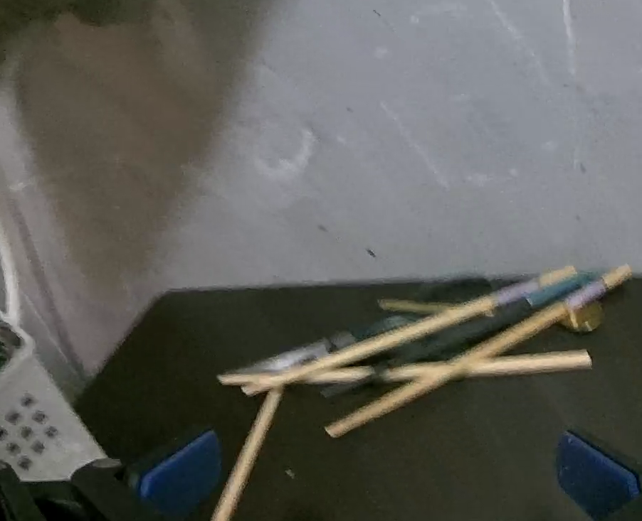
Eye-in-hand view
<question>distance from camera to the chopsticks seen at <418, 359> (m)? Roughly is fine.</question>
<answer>~0.32 meters</answer>
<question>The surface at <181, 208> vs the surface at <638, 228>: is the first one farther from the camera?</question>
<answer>yes</answer>
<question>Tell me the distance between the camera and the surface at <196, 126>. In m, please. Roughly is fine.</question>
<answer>~0.39 meters</answer>
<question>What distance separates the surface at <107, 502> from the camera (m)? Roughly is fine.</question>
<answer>~0.08 meters</answer>
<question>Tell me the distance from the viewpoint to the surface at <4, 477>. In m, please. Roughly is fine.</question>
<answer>~0.08 meters</answer>
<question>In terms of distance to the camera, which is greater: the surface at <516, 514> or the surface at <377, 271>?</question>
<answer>the surface at <377, 271></answer>
